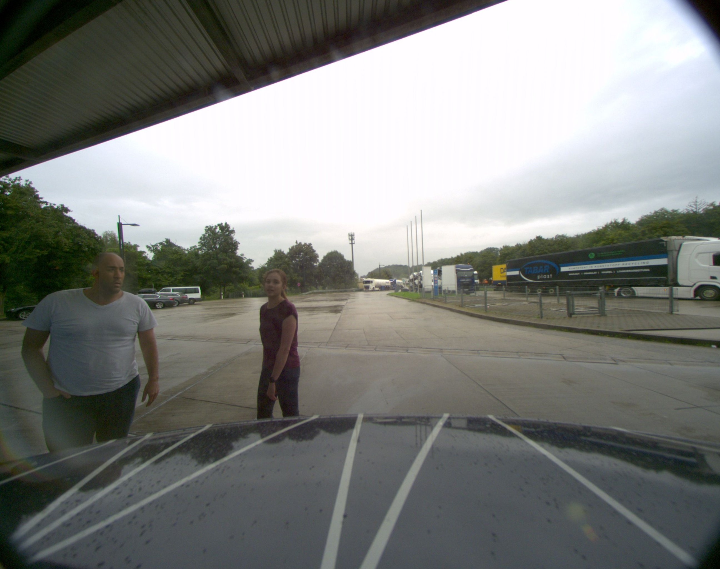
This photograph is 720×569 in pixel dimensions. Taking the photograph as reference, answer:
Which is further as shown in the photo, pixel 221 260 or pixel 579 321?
pixel 221 260

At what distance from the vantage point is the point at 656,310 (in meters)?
8.94

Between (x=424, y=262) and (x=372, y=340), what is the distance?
75.9 ft

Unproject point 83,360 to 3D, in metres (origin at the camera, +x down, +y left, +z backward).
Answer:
(0.44, 1.67, -1.52)

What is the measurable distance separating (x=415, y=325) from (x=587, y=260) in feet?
66.0

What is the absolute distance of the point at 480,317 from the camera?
35.5 feet

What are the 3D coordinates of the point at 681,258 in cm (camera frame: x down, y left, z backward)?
(-179, -1989, -1573)

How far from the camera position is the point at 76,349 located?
152 centimetres

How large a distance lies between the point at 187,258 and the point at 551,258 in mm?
50751

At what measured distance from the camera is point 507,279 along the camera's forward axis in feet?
96.4

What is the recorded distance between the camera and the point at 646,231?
34646 mm

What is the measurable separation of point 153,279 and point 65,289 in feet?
149

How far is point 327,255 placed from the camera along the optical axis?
6725 cm

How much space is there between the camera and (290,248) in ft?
207

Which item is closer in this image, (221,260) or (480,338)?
(480,338)

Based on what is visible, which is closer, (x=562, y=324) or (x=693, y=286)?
(x=562, y=324)

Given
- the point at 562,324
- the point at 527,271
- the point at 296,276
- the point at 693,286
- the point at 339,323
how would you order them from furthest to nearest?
the point at 296,276
the point at 527,271
the point at 693,286
the point at 339,323
the point at 562,324

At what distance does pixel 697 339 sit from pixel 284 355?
9.44 m

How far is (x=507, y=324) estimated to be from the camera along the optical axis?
9277mm

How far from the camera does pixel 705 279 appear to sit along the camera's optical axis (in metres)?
14.8

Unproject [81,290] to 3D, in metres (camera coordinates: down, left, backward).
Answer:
(0.02, 1.65, -1.49)

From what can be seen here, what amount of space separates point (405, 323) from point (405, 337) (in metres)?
2.75

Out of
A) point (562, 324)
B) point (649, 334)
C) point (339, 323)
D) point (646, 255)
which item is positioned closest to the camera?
point (649, 334)
